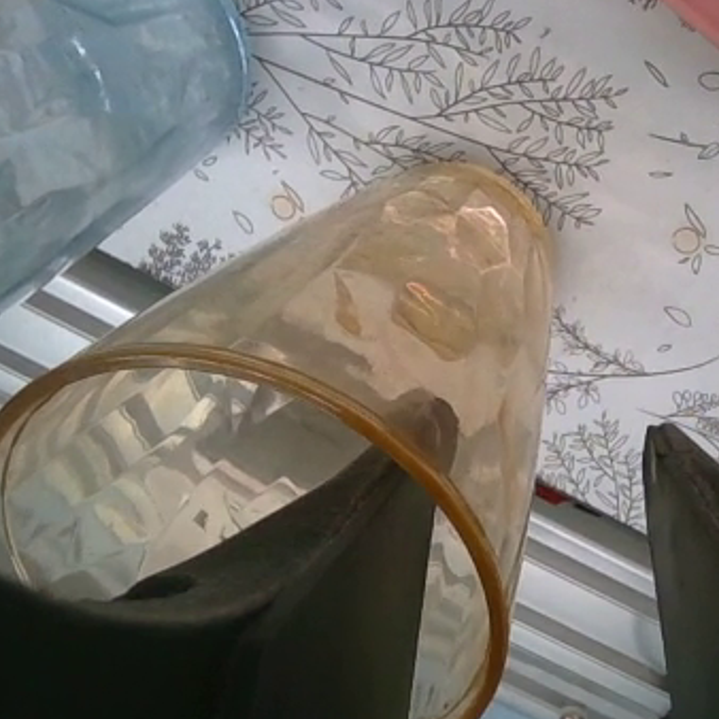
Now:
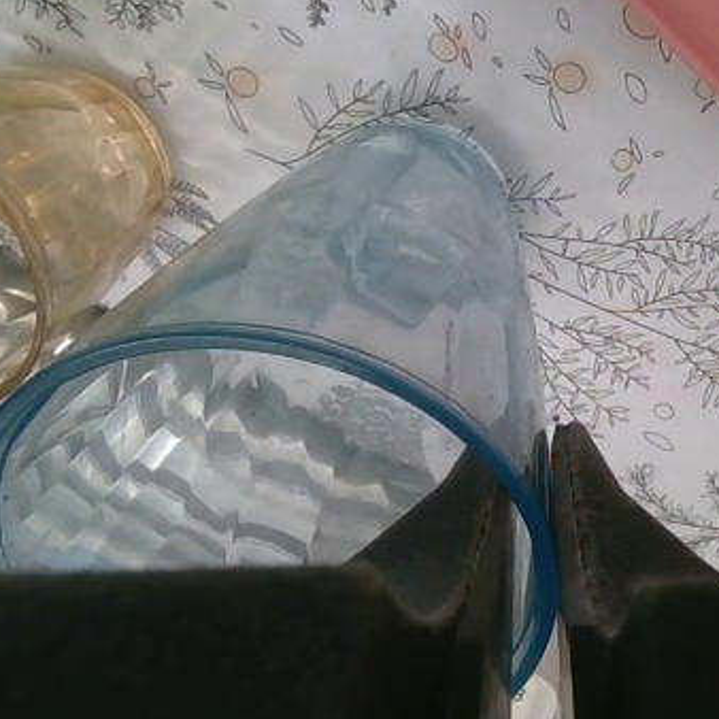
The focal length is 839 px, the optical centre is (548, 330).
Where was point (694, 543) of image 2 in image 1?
[552, 393]
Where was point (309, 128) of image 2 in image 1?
out of view
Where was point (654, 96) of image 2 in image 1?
out of view
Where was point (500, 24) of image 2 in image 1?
out of view
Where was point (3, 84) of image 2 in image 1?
out of view
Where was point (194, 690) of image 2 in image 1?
on the gripper
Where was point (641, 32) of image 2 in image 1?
out of view
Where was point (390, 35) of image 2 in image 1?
out of view
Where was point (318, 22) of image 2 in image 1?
out of view
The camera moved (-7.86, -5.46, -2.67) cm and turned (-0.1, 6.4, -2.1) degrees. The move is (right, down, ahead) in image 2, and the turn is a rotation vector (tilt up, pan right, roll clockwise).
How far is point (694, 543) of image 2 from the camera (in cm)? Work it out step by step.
In image 1: (552, 393)
Lens distortion: small
With the camera's turn undone = (552, 393) rotated by (0.1, -6.4, 2.1) degrees = (456, 390)
Shift in x = 456 - 694 = -238 px
Pixels from centre = 456 - 548 = -92 px
Depth = (focal length * move right - pixels from centre * move ahead) / shift = (839 * (-7.86) - (-92) * (-2.67)) / (-238) = (-6594.54 - 245.64) / (-238) = -6840.18 / (-238) = 28.7 cm
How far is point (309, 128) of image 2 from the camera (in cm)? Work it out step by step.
In image 1: out of view, so can't triangulate
Estimated depth ≈ 23.1 cm
